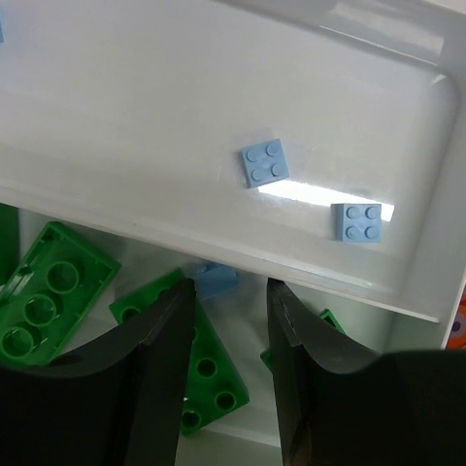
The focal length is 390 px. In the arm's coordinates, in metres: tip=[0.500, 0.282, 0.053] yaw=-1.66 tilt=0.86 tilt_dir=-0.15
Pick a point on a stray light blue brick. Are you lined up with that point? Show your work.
Stray light blue brick: pixel (216, 279)
Going straight down, the gripper lands at: (229, 282)
Gap right in the picture ~ -0.005 m
Gap up in the picture ~ 0.002 m
Picture right, in the arm's axes = (cos(yaw), sin(yaw)) = (cos(-1.66), sin(-1.66)) = (-0.089, -0.996)
Picture up, in the arm's axes = (-sin(yaw), cos(yaw)) = (0.996, -0.089)
Move = gap right * picture right + gap up * picture up = -0.005 * (-0.089, -0.996) + 0.002 * (0.996, -0.089) = (0.002, 0.005) m
Target = tip + move = (0.500, 0.282) + (0.002, 0.005) = (0.502, 0.287) m
Length of the move = sqrt(0.002**2 + 0.005**2) = 0.005 m
Lined up (within 0.02 m)? 0.005 < 0.02, so yes
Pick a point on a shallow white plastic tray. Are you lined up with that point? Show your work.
Shallow white plastic tray: pixel (109, 118)
Going straight down, the gripper lands at: (229, 282)
Gap right in the picture ~ -0.048 m
Gap up in the picture ~ 0.067 m
Picture right, in the arm's axes = (cos(yaw), sin(yaw)) = (cos(-1.66), sin(-1.66)) = (-0.089, -0.996)
Picture up, in the arm's axes = (-sin(yaw), cos(yaw)) = (0.996, -0.089)
Move = gap right * picture right + gap up * picture up = -0.048 * (-0.089, -0.996) + 0.067 * (0.996, -0.089) = (0.071, 0.042) m
Target = tip + move = (0.500, 0.282) + (0.071, 0.042) = (0.571, 0.324) m
Length of the move = sqrt(0.071**2 + 0.042**2) = 0.082 m
Lined up (within 0.02 m)? 0.082 >= 0.02, so no
